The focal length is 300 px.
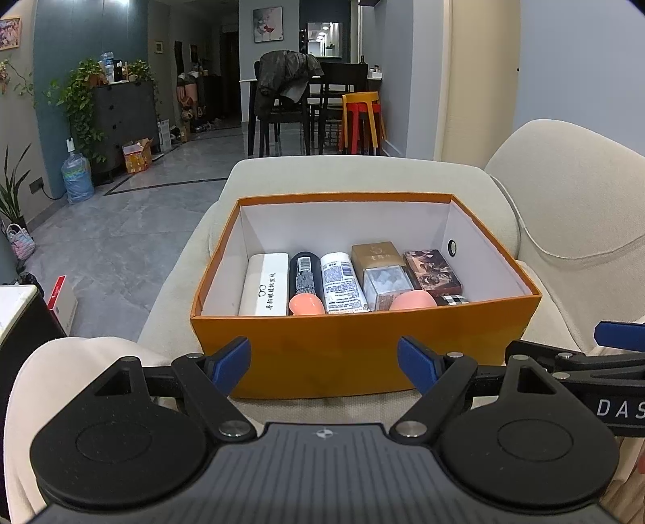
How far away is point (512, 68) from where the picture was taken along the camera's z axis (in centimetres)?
157.7

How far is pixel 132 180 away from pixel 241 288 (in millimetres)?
3101

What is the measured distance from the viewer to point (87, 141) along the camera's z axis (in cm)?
219.6

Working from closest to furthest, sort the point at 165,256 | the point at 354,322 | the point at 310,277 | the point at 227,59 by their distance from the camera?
the point at 354,322 < the point at 310,277 < the point at 165,256 < the point at 227,59

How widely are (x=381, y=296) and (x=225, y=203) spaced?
0.376 meters

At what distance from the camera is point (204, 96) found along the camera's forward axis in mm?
4392

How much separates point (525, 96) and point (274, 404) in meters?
1.156

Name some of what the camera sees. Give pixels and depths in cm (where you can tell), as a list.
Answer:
- clear cube (387, 286)
- gold box (377, 254): 40.0 cm
- patterned brown box (433, 272): 40.3 cm
- white labelled can (342, 282): 39.4 cm
- black can (305, 276): 39.1 cm
- white case (266, 284): 38.4 cm

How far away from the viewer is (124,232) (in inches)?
63.08

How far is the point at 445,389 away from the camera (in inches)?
2.98

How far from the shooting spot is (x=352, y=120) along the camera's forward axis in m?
2.360

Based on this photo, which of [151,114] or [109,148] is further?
[151,114]

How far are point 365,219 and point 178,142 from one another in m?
4.772

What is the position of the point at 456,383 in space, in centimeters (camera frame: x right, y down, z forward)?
(3.8, 3.3, 7.8)

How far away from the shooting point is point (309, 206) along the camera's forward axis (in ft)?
1.309

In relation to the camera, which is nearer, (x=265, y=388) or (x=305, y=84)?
(x=265, y=388)

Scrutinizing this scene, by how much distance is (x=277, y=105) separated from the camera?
2187 mm

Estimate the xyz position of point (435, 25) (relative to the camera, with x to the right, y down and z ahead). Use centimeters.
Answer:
(73.0, -167.5, 143.9)
